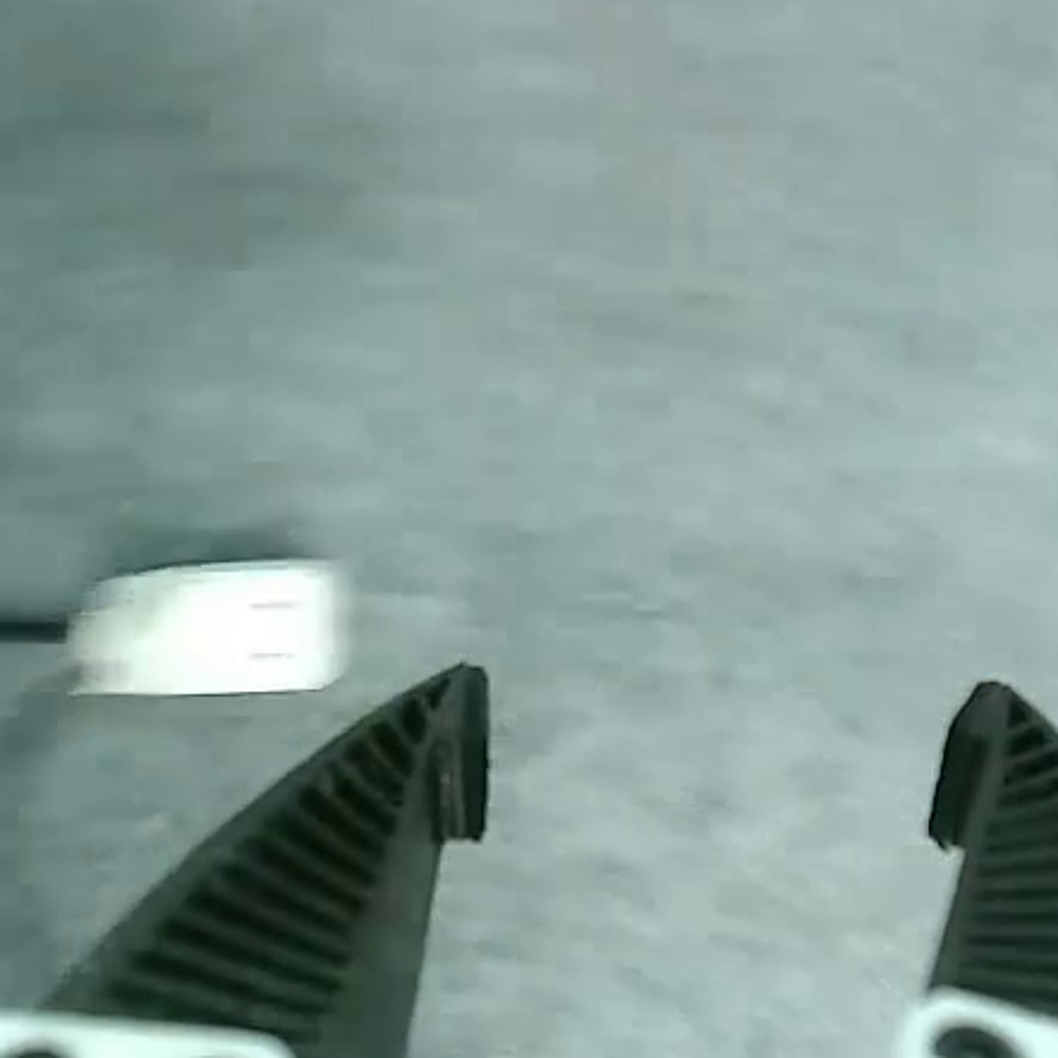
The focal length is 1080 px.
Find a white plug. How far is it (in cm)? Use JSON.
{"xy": [238, 625], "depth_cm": 25.4}
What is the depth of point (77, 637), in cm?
27.1
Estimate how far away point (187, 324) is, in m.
0.269
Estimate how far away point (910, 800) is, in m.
0.274
